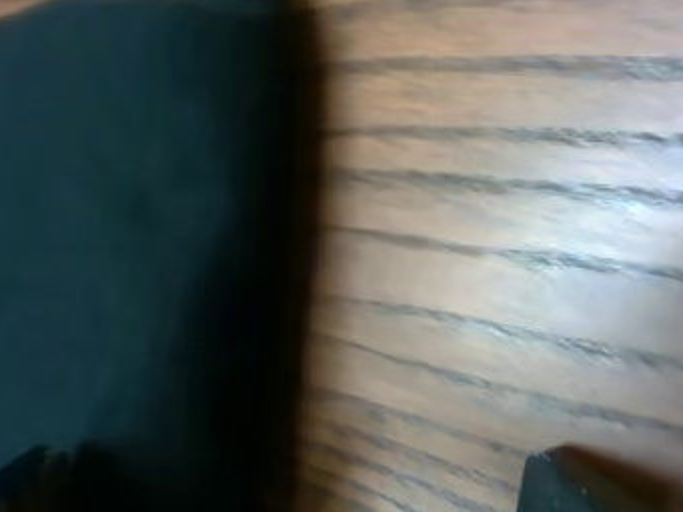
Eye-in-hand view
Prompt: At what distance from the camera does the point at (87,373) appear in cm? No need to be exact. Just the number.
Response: 12

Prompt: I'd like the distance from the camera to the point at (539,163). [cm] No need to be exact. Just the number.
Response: 10

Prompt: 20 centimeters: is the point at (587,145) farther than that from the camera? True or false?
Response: false

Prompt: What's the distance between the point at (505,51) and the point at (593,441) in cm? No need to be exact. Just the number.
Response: 6

